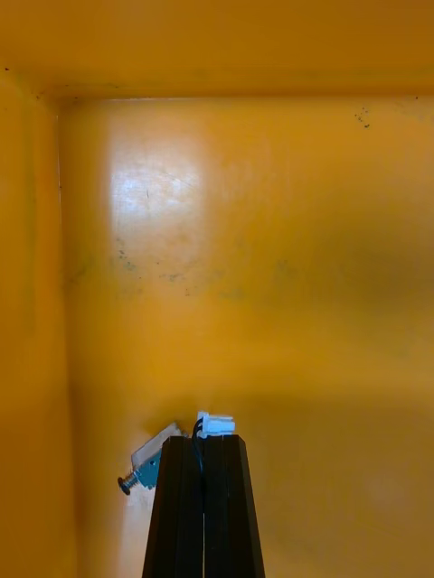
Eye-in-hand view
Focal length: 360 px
- distance from camera to the point at (353, 220)? [mm] Leave out the unit.
= 123
- Could you estimate how far the point at (125, 229) is from the camera? [mm] Leave out the unit.
= 131
- What is the depth value of the point at (28, 405)? [mm] Leave out the unit.
= 121
- distance from camera to the point at (248, 55)? [mm] Leave out the unit.
= 99
- Depth estimate for the point at (254, 144), please. [mm] Leave out the unit.
= 123
- Tell me the distance from the camera to the point at (151, 135). [mm] Leave out the unit.
= 125
